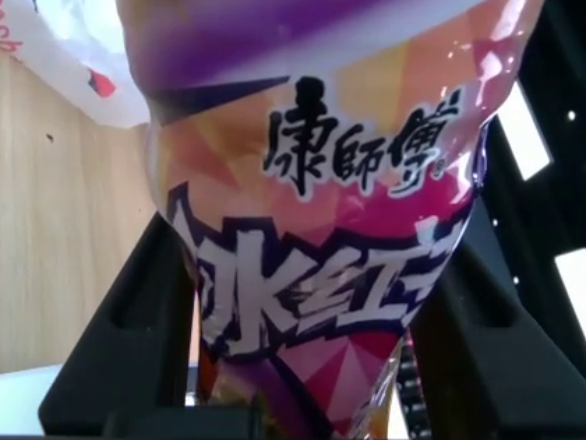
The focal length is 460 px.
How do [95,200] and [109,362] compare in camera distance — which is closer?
[109,362]

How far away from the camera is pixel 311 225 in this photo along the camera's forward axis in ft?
0.217

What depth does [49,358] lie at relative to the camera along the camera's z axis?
20.3 cm

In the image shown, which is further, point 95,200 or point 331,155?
point 95,200

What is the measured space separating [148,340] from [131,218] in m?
0.297

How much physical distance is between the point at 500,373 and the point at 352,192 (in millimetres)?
39

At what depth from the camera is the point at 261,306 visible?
0.247 ft

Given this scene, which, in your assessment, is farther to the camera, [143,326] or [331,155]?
[143,326]

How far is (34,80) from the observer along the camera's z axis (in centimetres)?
24.8

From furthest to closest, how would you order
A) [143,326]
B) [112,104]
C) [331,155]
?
1. [112,104]
2. [143,326]
3. [331,155]

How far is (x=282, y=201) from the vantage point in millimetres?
64

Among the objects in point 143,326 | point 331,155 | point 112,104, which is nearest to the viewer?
point 331,155

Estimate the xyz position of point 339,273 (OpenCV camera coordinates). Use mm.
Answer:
(7, 8, 71)

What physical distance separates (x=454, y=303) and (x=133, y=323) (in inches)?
2.33

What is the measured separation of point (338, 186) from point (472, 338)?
0.039m

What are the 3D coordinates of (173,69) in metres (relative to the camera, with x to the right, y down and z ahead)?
(-0.015, -0.019, 0.057)

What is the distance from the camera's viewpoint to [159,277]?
9.1 cm

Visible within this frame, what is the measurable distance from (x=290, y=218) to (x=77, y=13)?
167 millimetres

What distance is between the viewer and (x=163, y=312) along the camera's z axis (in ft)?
0.275

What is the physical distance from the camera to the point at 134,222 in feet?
1.181

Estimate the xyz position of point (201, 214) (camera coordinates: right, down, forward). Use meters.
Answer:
(-0.014, -0.001, 0.068)

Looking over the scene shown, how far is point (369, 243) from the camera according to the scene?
0.225ft
